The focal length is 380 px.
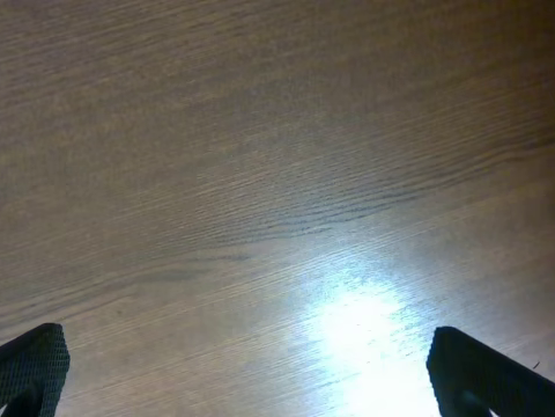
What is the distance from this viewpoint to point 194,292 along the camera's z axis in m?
0.321

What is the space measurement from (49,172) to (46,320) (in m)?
0.125

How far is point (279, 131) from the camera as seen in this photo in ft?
1.012

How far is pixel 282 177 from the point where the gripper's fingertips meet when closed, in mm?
231

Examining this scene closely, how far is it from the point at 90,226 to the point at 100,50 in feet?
0.441

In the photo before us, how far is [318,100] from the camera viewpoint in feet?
1.019

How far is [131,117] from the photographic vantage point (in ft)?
0.917

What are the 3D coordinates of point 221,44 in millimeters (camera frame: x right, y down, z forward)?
(-43, -126, 284)

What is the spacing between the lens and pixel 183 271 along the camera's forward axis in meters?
0.315

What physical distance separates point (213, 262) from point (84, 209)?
0.113 meters

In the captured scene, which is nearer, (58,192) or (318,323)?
(58,192)

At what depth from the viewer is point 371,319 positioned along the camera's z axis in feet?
1.211

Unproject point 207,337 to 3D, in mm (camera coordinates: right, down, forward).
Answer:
(-63, 116, 334)

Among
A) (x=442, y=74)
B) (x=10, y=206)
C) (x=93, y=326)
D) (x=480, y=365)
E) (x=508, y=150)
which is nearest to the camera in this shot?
(x=480, y=365)

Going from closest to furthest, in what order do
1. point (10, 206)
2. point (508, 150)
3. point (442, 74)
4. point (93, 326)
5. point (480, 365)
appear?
point (480, 365) < point (10, 206) < point (93, 326) < point (442, 74) < point (508, 150)

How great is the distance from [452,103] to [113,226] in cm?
30.7

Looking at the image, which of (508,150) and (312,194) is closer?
(312,194)

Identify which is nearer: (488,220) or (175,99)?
(175,99)

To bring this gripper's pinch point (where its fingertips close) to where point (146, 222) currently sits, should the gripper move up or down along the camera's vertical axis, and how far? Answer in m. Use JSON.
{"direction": "up", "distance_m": 0.023}

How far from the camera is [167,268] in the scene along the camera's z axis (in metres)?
0.311

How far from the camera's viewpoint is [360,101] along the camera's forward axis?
1.047 feet

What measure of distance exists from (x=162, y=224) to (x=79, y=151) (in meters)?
0.085

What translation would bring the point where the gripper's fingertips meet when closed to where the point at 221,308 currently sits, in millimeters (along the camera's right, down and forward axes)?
(-42, 54, 236)

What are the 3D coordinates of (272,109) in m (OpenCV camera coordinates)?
(-0.005, -0.080, 0.303)

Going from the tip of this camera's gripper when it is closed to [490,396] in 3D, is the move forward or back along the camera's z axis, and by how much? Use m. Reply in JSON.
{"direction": "back", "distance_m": 0.019}

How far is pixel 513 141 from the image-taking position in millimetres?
361

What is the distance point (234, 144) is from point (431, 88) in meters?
0.177
